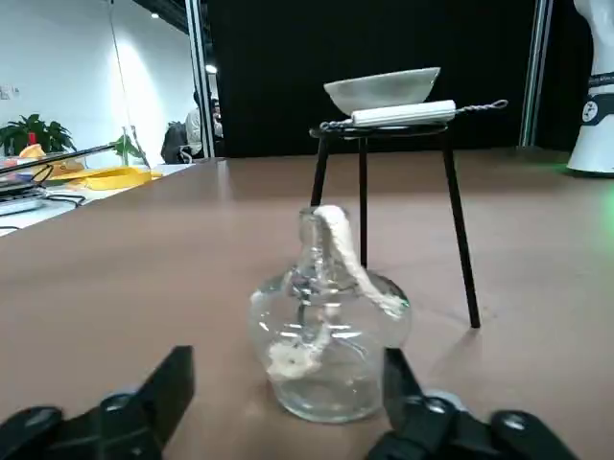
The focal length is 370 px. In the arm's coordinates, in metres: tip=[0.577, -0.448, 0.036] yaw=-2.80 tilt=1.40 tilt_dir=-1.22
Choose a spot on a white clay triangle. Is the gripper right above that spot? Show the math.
White clay triangle: pixel (404, 115)
Going straight down, the gripper lands at: (288, 355)
Offset right in the image ≈ 0.063 m
Offset up in the image ≈ 0.070 m
Image right, in the arm's axes = (cos(yaw), sin(yaw)) = (cos(-2.80), sin(-2.80)) = (-0.942, -0.335)
Image up, in the arm's axes = (-sin(yaw), cos(yaw)) = (0.335, -0.942)
Move = offset right · image right + offset up · image up = 0.063 · (-0.942, -0.335) + 0.070 · (0.335, -0.942) = (-0.036, -0.087) m
New position = tip + move = (0.577, -0.448) + (-0.036, -0.087) = (0.541, -0.535) m
Length of the move = √((-0.036)² + (-0.087)²) = 0.094 m
Lined up (within 0.02 m)? 0.094 ≥ 0.02, so no
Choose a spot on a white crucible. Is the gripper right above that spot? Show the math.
White crucible: pixel (382, 88)
Going straight down, the gripper lands at: (288, 355)
Offset right in the image ≈ 0.052 m
Offset up in the image ≈ 0.072 m
Image right, in the arm's axes = (cos(yaw), sin(yaw)) = (cos(-2.80), sin(-2.80)) = (-0.942, -0.335)
Image up, in the arm's axes = (-sin(yaw), cos(yaw)) = (0.335, -0.942)
Move = offset right · image right + offset up · image up = 0.052 · (-0.942, -0.335) + 0.072 · (0.335, -0.942) = (-0.025, -0.085) m
New position = tip + move = (0.577, -0.448) + (-0.025, -0.085) = (0.552, -0.533) m
Length of the move = √((-0.025)² + (-0.085)²) = 0.089 m
Lined up (within 0.02 m)? 0.089 ≥ 0.02, so no
